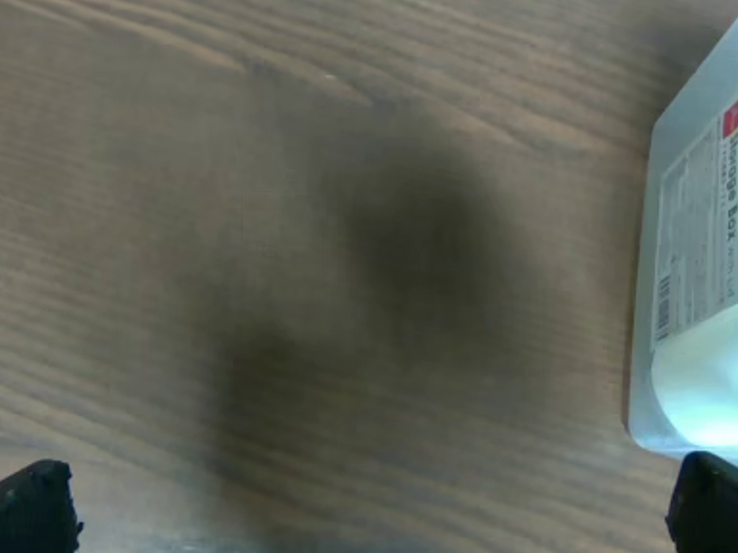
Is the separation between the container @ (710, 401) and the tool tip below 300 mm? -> yes
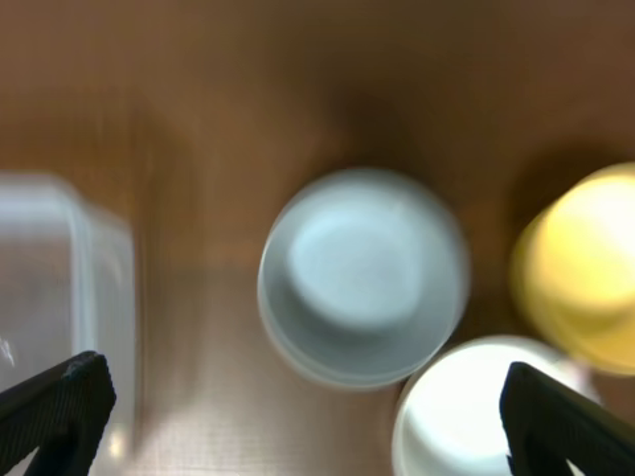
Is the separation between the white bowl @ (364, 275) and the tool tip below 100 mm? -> no
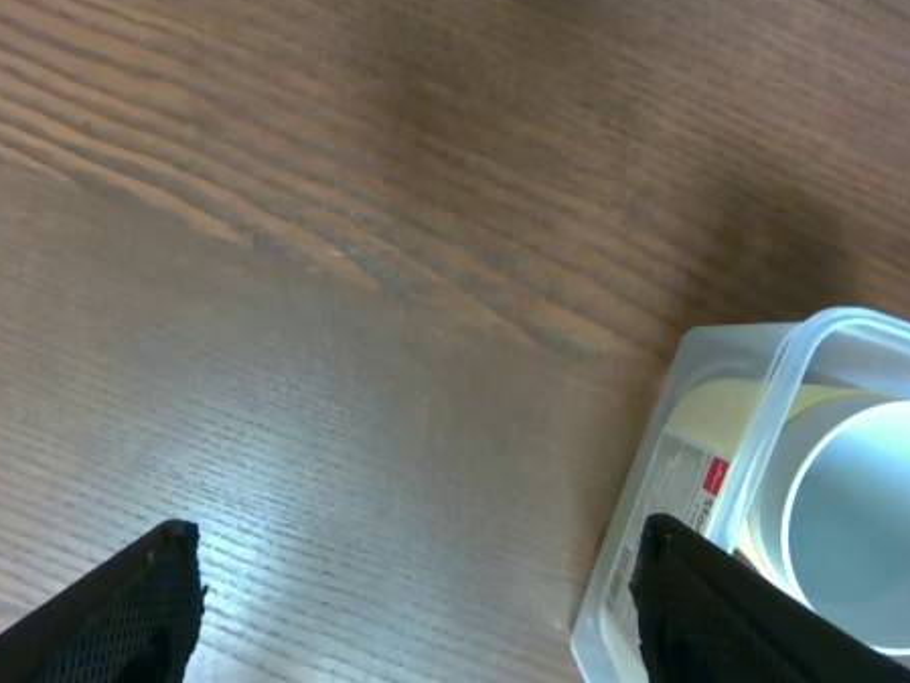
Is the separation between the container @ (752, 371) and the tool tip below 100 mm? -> no
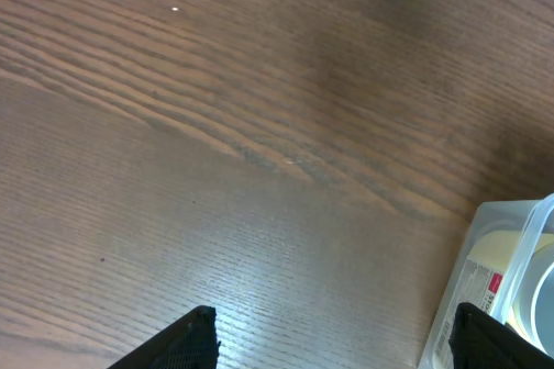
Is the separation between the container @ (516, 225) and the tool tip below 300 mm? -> yes
